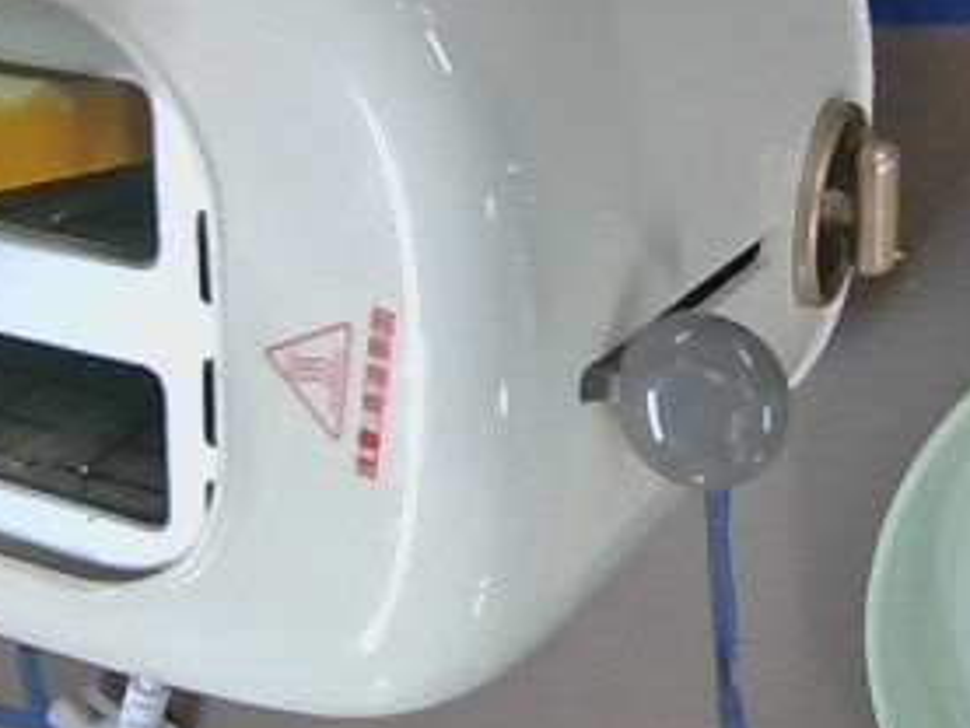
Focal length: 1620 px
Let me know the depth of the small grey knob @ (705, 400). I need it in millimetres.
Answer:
208
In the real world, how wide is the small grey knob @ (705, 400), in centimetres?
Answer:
2.4
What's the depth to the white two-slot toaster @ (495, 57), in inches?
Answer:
7.8
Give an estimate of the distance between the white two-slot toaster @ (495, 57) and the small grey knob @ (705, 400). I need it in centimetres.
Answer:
5.1
